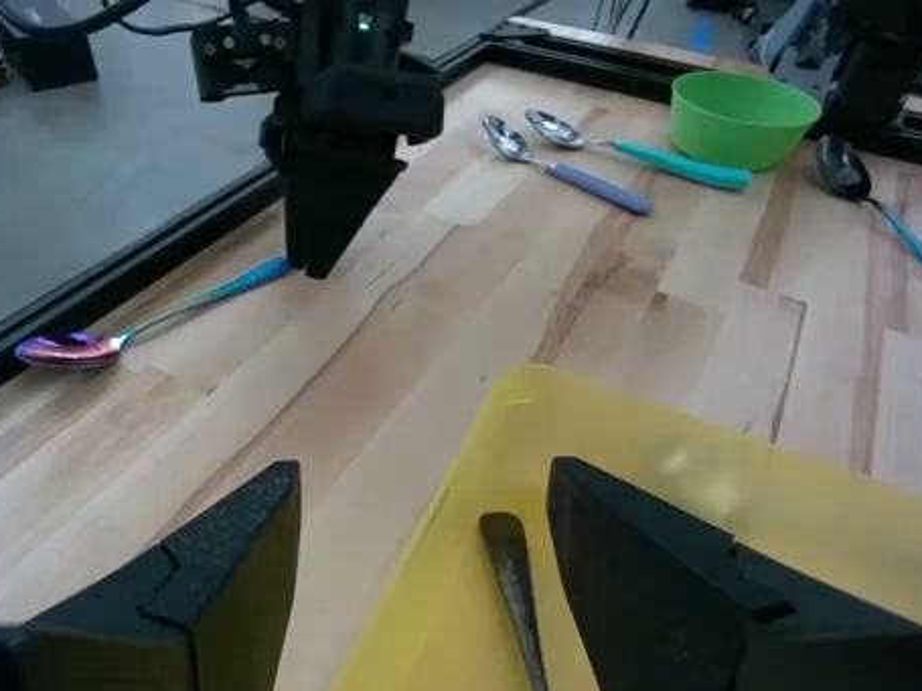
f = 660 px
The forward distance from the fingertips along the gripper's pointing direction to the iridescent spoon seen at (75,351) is 9.4 inches.
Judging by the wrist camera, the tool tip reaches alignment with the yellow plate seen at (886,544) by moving down.
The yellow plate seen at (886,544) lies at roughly 11.3 inches from the camera.
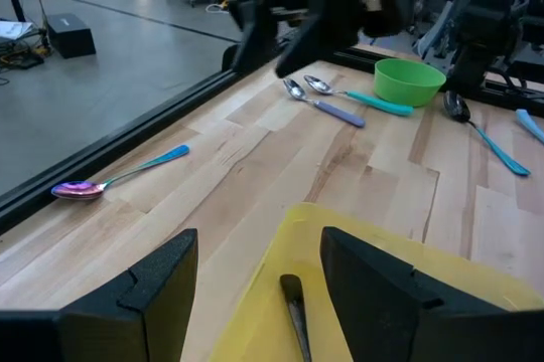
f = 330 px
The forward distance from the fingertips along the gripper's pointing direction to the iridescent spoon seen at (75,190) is 9.1 inches.
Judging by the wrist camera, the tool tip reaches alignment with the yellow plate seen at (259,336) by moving down.
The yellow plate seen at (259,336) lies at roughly 10.2 inches from the camera.
